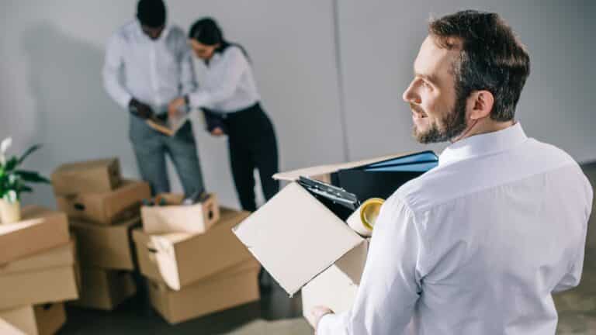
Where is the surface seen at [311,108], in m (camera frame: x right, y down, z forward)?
(0.10, -0.42, 3.84)

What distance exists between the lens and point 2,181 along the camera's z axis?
2420 millimetres

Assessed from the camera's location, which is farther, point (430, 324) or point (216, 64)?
point (216, 64)

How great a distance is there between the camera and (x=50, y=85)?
3.40 meters

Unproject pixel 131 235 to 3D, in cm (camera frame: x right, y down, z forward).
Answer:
(-80, 33, 257)

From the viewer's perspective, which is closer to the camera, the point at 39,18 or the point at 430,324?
the point at 430,324

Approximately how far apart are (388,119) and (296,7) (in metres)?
1.05

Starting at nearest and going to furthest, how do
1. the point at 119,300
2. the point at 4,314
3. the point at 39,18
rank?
1. the point at 4,314
2. the point at 119,300
3. the point at 39,18

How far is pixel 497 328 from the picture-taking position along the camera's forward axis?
93 cm

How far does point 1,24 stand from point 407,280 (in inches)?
127

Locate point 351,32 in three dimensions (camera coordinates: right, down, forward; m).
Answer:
(0.38, -0.94, 3.74)

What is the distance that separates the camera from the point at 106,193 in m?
2.63

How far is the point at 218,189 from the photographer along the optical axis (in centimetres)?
383

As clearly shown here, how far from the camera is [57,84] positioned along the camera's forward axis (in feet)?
11.2

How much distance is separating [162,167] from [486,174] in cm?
254

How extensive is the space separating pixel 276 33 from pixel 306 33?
0.70 ft

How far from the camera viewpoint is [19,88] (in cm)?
335

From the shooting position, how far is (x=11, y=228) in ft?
7.52

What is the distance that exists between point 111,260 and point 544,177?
2.19 meters

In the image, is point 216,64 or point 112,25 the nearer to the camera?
point 216,64

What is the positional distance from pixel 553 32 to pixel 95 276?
3.60 metres

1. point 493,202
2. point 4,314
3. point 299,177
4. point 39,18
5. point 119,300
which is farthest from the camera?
point 39,18

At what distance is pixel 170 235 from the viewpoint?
241 cm
